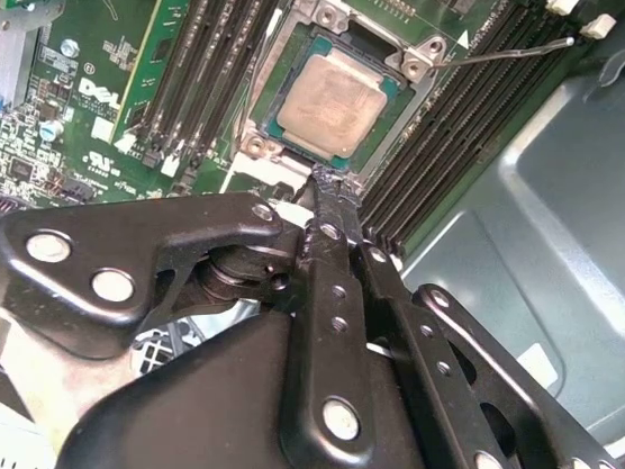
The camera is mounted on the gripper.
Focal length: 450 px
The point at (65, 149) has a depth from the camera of 230 millimeters.
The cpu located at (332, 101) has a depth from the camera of 210 millimeters.
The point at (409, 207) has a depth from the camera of 251 millimeters.
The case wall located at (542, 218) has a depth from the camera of 197 millimeters.
